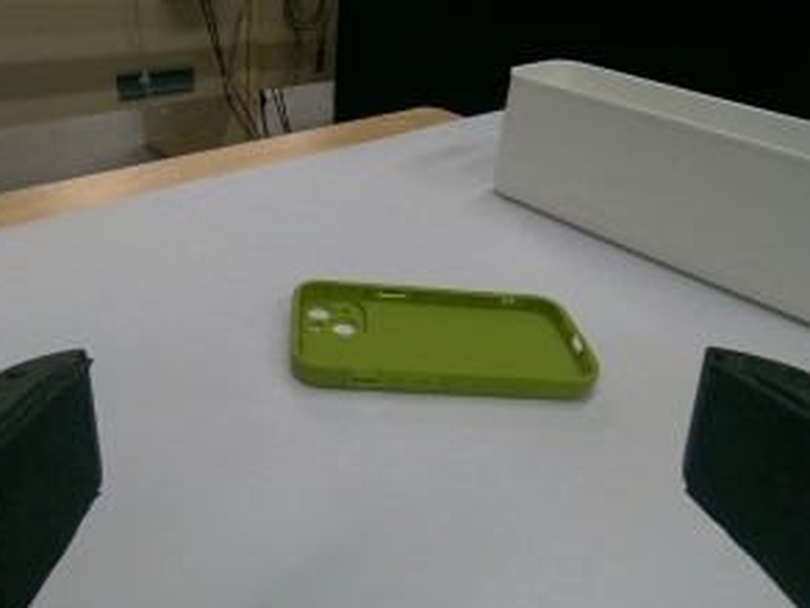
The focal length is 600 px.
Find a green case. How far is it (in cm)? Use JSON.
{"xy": [381, 337], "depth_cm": 31.6}
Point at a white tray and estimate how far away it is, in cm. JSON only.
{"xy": [761, 198], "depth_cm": 35.8}
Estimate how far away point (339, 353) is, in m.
0.30
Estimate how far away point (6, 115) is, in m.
1.31
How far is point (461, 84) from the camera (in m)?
1.28
